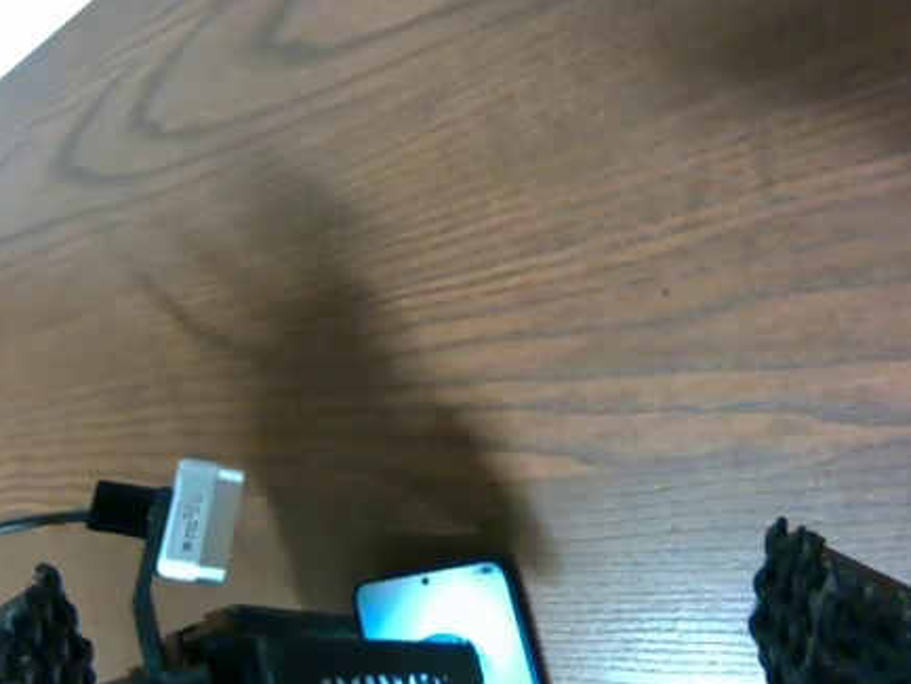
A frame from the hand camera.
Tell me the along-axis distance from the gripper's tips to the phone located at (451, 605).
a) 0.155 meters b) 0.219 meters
a)
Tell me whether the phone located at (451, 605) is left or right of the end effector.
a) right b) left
a)
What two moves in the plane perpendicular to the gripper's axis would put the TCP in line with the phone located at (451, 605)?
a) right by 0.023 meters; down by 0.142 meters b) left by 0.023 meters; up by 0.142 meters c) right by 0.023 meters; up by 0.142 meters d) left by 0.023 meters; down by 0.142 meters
a)
